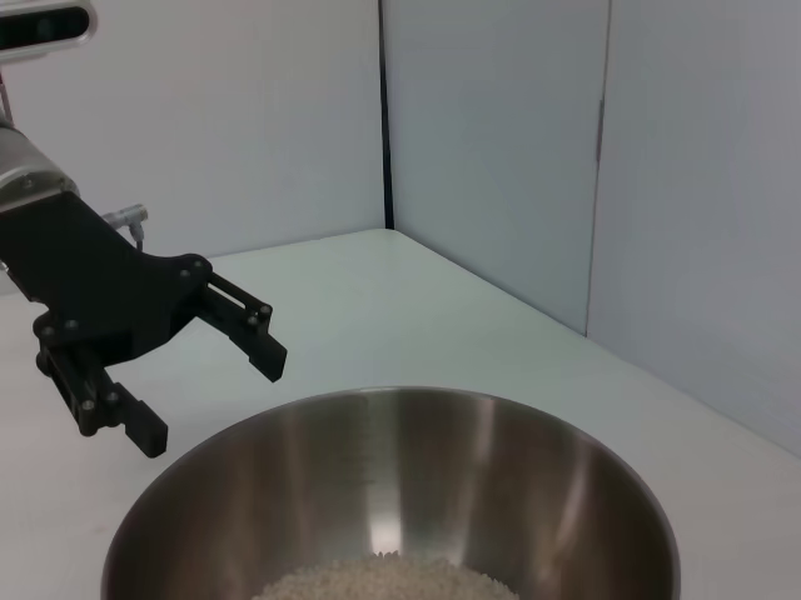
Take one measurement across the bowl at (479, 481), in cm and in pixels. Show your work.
Real size ≈ 21.4 cm
Opposite edges: (144, 493), (650, 493)
Size in pixels = 650 - 144 = 506 px
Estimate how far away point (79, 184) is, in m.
0.77
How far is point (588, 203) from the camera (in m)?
0.62
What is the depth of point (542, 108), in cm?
65.4
